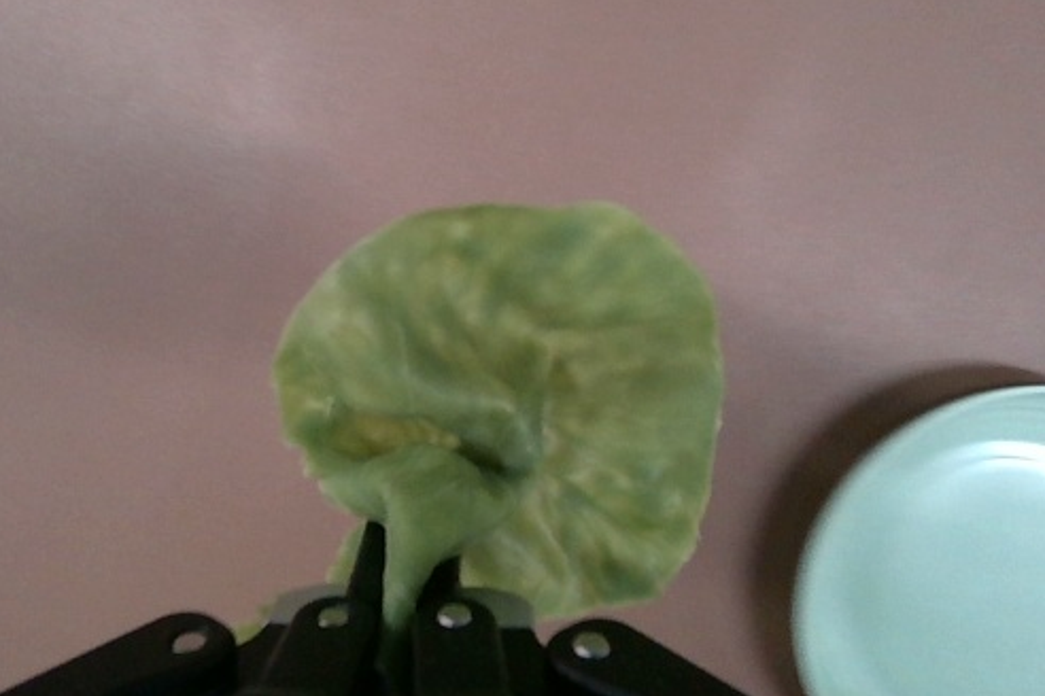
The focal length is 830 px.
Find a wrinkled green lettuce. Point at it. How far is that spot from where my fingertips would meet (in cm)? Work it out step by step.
Where the fingertips would meet: at (413, 578), depth ~ 16.4 cm
Wrinkled green lettuce: at (498, 374), depth ~ 15.9 cm
Ahead = object depth - fingertip depth = 15.9 - 16.4 = -0.5 cm
Right of the fingertips ~ 1.7 cm
Down from the fingertips ~ -4.2 cm
Straight-line distance = sqrt(ahead**2 + right**2 + down**2) = sqrt((-0.5)**2 + 1.7**2 + (-4.2)**2) = 4.6 cm
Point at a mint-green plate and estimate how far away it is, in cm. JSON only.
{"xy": [965, 603], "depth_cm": 36.4}
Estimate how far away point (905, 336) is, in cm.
36.2
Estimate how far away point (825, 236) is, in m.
0.359
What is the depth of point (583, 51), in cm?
35.4
